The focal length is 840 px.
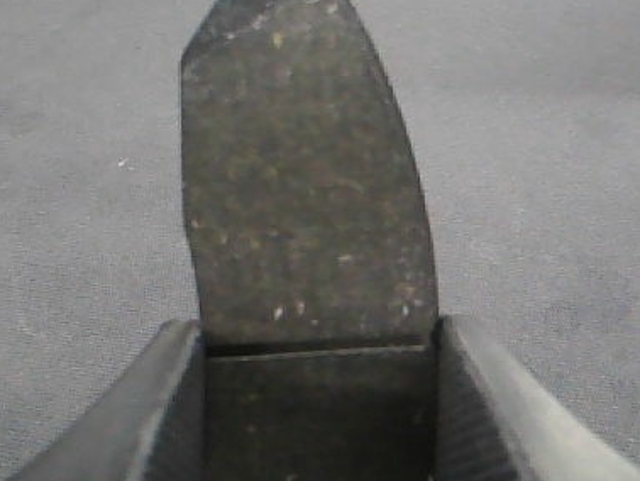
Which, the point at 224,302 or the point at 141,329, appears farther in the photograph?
the point at 141,329

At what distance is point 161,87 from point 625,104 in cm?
35.3

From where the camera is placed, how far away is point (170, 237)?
51.5 cm

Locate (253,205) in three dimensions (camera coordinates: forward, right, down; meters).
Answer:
(0.117, -0.009, -0.005)

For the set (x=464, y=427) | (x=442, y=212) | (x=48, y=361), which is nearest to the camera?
(x=464, y=427)

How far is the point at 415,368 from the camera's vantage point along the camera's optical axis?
11.8 cm

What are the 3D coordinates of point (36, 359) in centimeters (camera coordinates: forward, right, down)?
(44.7, -14.9, 6.2)

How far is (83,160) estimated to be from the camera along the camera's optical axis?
583 mm

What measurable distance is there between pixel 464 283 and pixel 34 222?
0.271m

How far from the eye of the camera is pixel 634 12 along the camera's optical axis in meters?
0.716

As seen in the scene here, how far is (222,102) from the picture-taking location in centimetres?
11.7

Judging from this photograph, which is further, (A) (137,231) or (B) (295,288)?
(A) (137,231)

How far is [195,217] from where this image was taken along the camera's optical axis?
0.117 metres

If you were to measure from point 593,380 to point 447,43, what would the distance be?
35.9 cm

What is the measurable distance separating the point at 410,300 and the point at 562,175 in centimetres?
45.5

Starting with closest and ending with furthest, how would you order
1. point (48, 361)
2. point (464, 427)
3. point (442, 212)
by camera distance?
point (464, 427) < point (48, 361) < point (442, 212)

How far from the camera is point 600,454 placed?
0.281 ft

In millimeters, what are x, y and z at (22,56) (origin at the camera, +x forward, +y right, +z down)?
(703, -253, -156)

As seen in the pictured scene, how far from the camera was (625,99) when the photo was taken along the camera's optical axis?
612mm

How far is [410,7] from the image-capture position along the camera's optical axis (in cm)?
74.4

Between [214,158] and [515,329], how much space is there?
35.5cm

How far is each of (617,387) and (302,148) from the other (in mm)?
343

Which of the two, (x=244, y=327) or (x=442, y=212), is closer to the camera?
(x=244, y=327)
